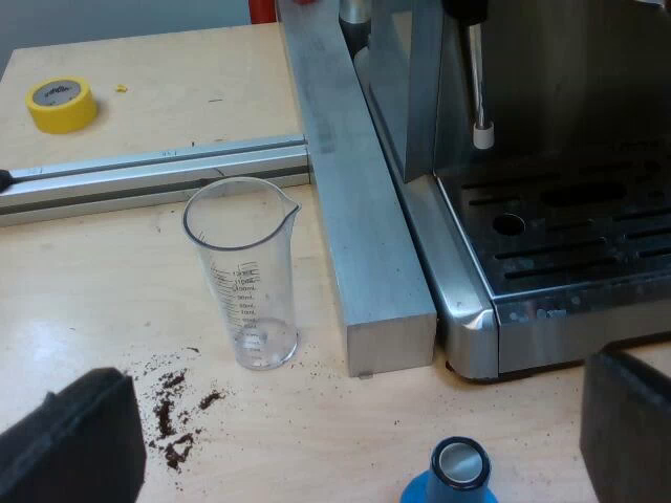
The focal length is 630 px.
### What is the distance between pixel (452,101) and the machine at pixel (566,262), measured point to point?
11.7 centimetres

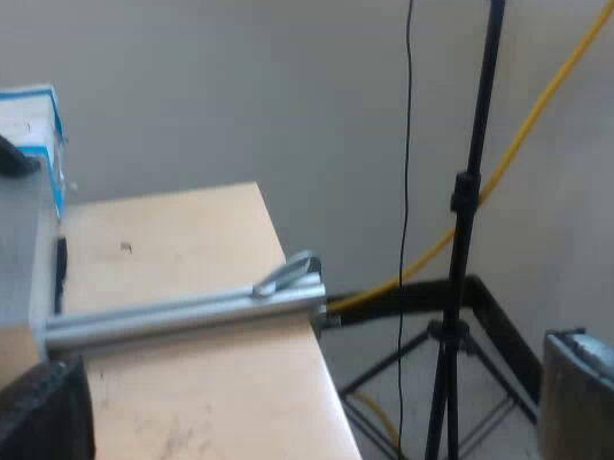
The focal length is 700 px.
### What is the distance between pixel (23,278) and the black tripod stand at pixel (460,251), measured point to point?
63.8 centimetres

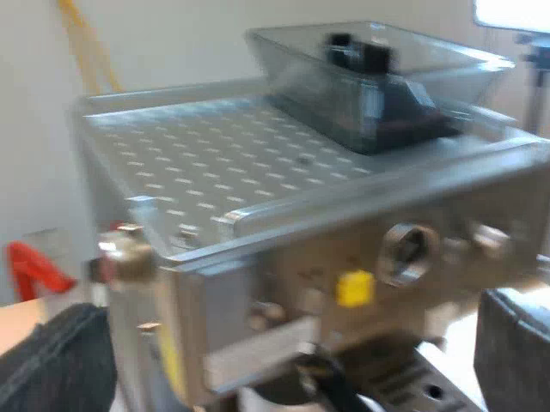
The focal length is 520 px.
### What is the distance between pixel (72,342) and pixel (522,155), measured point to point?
36.4 centimetres

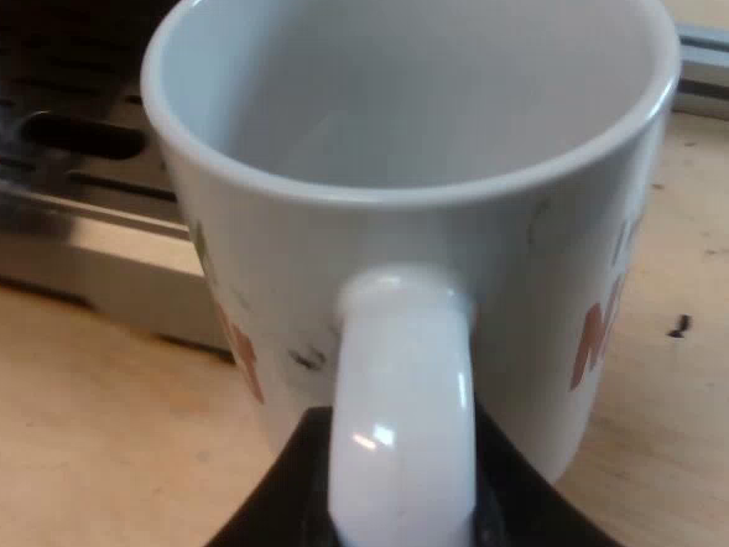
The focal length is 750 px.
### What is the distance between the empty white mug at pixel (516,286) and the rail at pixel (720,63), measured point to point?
31.0 centimetres

